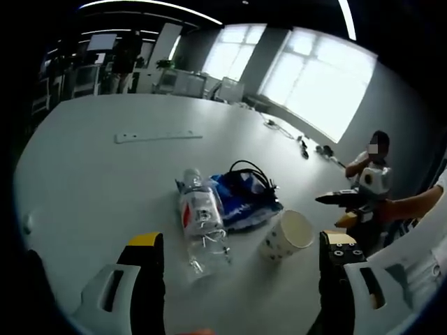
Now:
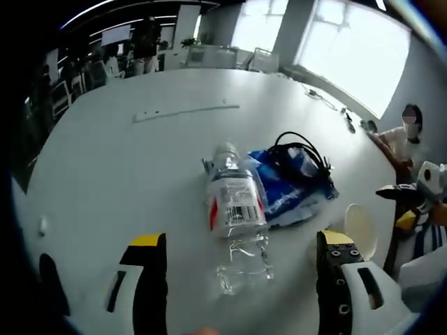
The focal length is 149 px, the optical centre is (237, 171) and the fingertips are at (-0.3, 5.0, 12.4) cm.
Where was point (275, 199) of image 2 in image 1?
[230, 210]
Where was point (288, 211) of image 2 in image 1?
[240, 219]
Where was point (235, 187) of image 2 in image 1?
[201, 198]
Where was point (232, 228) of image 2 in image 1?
[203, 223]
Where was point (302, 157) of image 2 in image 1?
[252, 179]
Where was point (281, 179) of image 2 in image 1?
[234, 196]
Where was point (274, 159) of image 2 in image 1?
[229, 182]
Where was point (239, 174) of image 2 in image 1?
[203, 190]
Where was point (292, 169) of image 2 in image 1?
[244, 188]
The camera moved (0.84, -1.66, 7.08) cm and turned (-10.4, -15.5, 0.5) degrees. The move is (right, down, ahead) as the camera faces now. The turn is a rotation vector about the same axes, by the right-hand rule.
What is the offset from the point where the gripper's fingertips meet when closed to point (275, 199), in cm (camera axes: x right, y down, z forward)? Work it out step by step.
Match in image 1: (230, 210)
Lens distortion: small
Corrected for the turn = (230, 210) rotated by (10.4, 15.5, -0.5) degrees = (271, 182)
Parallax in y = 182 - 199 = -17 px
Pixels from centre = 182 - 171 = 11 px
Depth = (focal length * move down - pixels from centre * move ahead) / parallax = (149 * (-1.66) - 11 * 7.08) / (-17) = (-247.34 - 77.88) / (-17) = -325.22 / (-17) = 19.1 cm
Right of the camera ≈ 5.1 cm
Down from the camera ≈ 3.6 cm
From the fingertips = (right, down, depth) - fingertips = (5.1, 3.6, 19.1) - (-0.3, 5.0, 12.4) = (5.4, -1.4, 6.7) cm
Is that point where the fingertips would close? no
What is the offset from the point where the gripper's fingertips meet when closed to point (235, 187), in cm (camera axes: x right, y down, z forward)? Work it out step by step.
Match in image 1: (201, 198)
Lens distortion: too large to triangulate
Depth ≈ 14.3 cm
Right of the camera = (x - centre x) * depth / focal length = (235 - 237) * 14.3 / 149 = -0.2 cm
Down from the camera = (y - centre y) * depth / focal length = (187 - 171) * 14.3 / 149 = 1.5 cm
From the fingertips = (right, down, depth) - fingertips = (-0.2, 1.5, 14.3) - (-0.3, 5.0, 12.4) = (0.1, -3.5, 1.9) cm
Is that point where the fingertips would close? no
